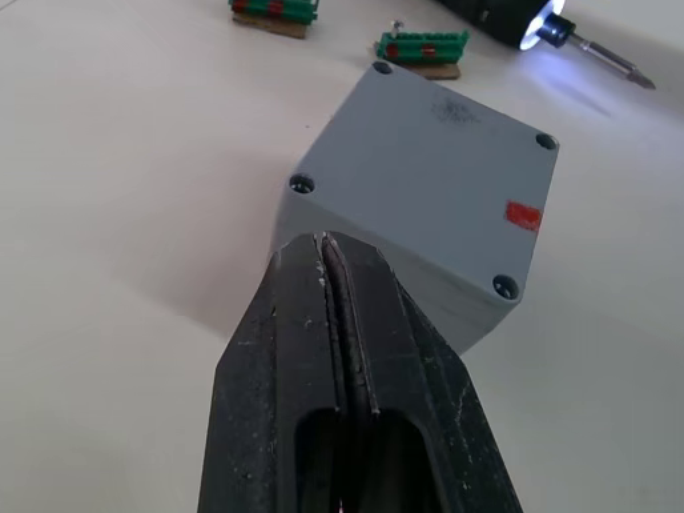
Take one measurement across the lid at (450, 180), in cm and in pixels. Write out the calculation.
Physical size ≈ 6.8 cm
Opposite edges: (333, 120), (539, 226)
Apparent size = √((539 − 333)² + (226 − 120)²) = 232 px
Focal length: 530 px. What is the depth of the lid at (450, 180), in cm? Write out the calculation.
Distance from the camera = focal length × physical size / apparent size = 530 × 6.8 / 232 = 15.5 cm
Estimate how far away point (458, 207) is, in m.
0.149
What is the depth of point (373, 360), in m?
0.062
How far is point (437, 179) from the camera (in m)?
0.155
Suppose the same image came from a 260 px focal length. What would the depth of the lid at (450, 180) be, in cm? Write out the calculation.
Distance from the camera = focal length × physical size / apparent size = 260 × 6.8 / 232 = 7.6 cm
